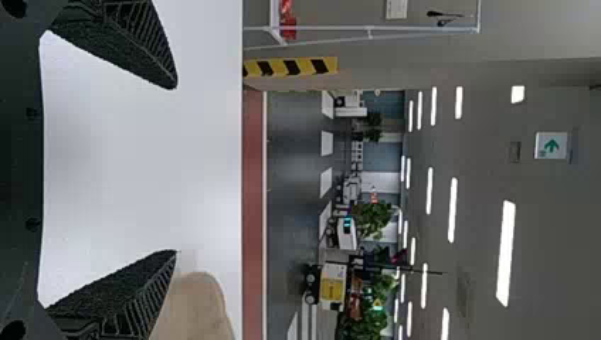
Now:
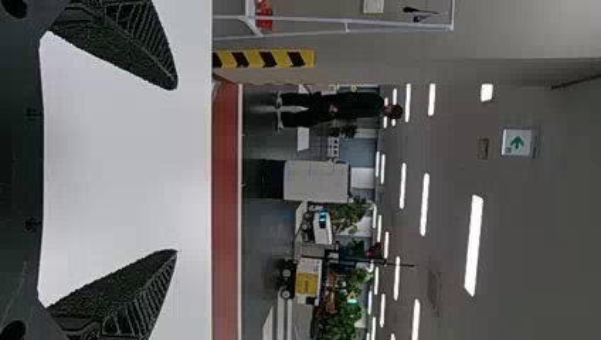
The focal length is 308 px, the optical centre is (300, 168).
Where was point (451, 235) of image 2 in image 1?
[481, 242]
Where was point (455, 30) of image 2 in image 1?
[481, 32]
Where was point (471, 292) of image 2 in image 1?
[503, 301]
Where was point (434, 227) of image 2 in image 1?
[463, 233]
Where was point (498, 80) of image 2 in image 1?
[529, 80]
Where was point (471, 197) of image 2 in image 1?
[502, 203]
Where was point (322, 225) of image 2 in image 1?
[346, 231]
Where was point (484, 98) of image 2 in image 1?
[514, 100]
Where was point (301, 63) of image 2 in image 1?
[324, 69]
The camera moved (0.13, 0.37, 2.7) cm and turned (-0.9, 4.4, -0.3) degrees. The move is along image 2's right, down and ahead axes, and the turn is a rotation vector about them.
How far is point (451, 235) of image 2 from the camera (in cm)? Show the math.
Same point in image 1: (481, 242)
Lens distortion: small
Without the rotation = (481, 242) rotated by (0.9, -4.4, 0.3) degrees = (450, 235)
Parallax in x = 450 - 451 = -1 px, too small to triangulate
Estimated depth ≈ 470.4 cm
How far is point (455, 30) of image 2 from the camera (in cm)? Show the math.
Same point in image 1: (481, 32)
Lens distortion: small
Without the rotation = (481, 32) rotated by (0.9, -4.4, 0.3) degrees = (452, 33)
Parallax in x = 452 - 455 = -3 px, too small to triangulate
Estimated depth ≈ 181.0 cm
